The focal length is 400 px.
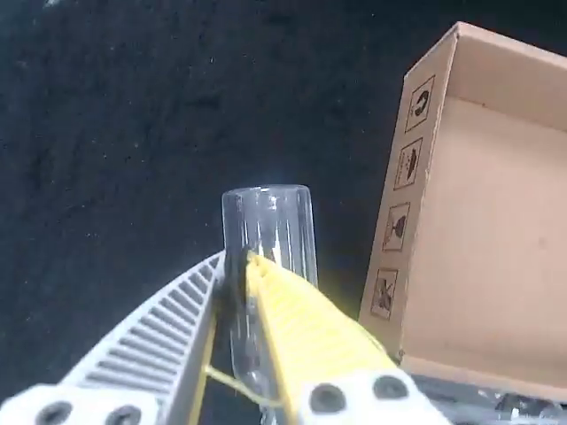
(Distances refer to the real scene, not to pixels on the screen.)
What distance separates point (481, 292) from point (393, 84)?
13.0cm

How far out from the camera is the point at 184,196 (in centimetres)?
21.8

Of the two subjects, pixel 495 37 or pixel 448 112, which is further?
pixel 448 112

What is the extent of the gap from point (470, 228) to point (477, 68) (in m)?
0.087

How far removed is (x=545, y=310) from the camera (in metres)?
0.227

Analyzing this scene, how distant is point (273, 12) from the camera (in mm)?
240

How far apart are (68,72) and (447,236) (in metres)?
0.229

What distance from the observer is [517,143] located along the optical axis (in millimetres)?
240

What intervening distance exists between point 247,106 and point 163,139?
1.99 inches

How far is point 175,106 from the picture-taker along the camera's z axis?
0.739ft

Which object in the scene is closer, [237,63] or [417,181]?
[417,181]

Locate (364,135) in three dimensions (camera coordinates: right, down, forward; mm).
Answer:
(52, -42, 235)

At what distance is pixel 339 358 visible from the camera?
8.7 cm

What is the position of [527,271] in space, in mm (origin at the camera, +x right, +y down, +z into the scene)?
(144, 36, 230)

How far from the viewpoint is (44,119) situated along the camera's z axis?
0.216 m

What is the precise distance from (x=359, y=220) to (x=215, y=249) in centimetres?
8.2

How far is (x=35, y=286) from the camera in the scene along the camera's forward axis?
0.203 meters

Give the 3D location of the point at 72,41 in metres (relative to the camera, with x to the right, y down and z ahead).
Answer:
(-0.113, -0.093, 0.225)

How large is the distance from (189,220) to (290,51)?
0.378ft

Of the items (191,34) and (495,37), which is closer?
(495,37)

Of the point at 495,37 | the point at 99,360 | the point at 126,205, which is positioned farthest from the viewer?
the point at 126,205

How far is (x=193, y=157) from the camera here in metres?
0.222

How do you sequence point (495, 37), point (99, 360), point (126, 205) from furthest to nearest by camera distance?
point (126, 205), point (495, 37), point (99, 360)
